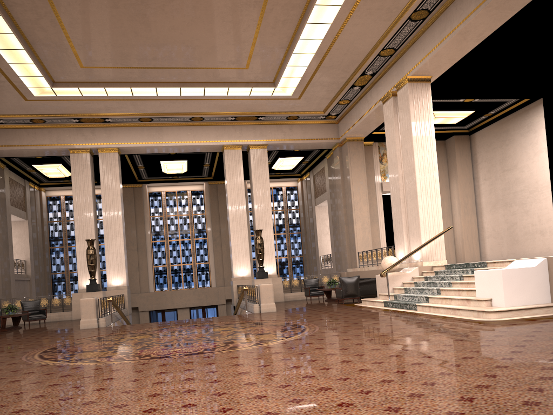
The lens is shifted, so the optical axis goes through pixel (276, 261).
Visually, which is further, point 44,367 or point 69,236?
point 69,236

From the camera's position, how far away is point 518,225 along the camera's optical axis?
1775 centimetres

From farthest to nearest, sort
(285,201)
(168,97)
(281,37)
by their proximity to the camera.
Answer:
(285,201) → (168,97) → (281,37)

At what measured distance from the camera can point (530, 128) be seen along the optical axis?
1678 cm

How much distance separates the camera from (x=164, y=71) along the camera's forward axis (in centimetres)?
1436

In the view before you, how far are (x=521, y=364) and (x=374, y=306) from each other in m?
8.21

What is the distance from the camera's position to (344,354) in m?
5.70

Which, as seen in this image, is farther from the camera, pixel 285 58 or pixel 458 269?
pixel 285 58

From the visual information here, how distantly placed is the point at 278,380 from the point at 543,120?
1590 cm

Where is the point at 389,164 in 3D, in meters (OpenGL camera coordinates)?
(3.57, 3.09, -14.99)

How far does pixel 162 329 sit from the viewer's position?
35.3ft

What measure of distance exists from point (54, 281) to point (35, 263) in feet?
6.94

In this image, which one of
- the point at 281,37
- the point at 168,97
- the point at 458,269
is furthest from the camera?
the point at 168,97

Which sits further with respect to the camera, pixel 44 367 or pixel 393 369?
pixel 44 367

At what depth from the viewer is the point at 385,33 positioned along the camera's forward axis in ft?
42.1

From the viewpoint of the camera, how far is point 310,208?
2534cm

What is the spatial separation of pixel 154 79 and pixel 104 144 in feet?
13.7

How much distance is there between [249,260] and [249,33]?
8.72 meters

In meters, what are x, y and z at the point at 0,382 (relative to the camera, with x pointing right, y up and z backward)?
(-3.25, -1.41, -5.59)

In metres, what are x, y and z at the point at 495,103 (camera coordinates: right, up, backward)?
(7.74, 5.61, -16.82)

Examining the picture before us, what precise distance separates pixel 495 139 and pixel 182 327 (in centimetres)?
1463

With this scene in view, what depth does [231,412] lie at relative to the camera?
3.57 meters

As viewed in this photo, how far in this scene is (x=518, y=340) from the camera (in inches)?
225
